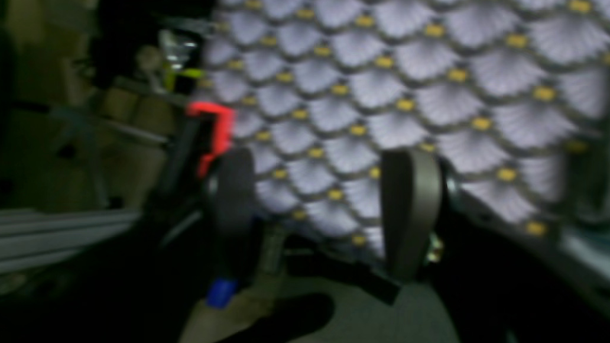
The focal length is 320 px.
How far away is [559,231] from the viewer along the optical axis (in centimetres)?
13.5

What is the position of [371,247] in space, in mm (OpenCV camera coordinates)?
(38, 43, 177)

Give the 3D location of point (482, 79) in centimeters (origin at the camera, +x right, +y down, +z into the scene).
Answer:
(8.9, -4.6, 15.8)

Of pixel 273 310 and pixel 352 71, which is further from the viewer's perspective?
pixel 273 310

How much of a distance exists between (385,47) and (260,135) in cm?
9.4

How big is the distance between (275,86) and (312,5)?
0.054 meters

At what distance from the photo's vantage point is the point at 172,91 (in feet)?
2.838

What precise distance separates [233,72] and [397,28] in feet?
0.366

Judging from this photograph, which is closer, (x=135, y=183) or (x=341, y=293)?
(x=341, y=293)

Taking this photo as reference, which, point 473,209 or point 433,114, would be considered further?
point 433,114

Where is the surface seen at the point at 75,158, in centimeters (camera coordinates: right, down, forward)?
(-111.7, -6.2, 162.3)

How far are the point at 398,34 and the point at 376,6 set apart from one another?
0.072 feet

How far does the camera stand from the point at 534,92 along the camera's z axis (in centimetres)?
14.8

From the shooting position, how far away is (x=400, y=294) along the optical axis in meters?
0.989

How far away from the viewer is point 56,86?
1.670m

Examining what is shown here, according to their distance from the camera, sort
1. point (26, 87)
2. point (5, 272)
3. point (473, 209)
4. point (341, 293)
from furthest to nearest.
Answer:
point (26, 87) → point (341, 293) → point (5, 272) → point (473, 209)

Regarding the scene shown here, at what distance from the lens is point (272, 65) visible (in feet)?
0.704

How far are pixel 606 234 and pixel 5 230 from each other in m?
0.558

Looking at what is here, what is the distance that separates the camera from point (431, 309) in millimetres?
939

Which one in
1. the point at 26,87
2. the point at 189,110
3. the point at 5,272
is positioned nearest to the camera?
the point at 189,110

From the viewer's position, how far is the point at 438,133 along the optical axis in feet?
0.546

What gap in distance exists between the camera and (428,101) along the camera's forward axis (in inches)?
6.68

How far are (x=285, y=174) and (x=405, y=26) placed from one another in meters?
0.110
